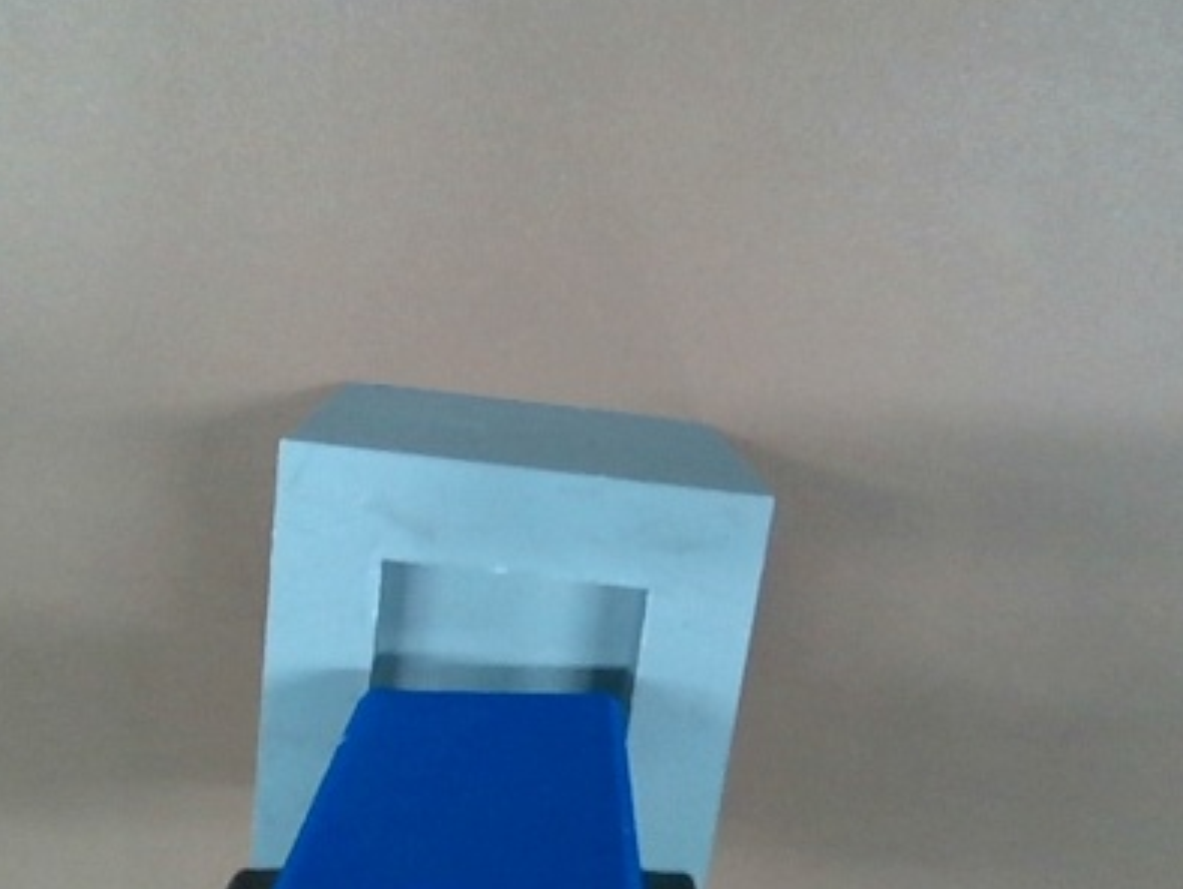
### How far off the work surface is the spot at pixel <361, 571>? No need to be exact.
It's 76 millimetres up.

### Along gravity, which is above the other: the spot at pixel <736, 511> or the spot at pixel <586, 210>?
It's the spot at pixel <736, 511>.

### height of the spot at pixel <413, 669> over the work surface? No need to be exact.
It's 69 millimetres up.

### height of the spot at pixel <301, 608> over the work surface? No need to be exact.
Its height is 76 millimetres.

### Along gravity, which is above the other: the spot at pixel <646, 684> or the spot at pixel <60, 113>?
The spot at pixel <646, 684> is higher.

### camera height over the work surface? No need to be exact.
It's 282 millimetres up.

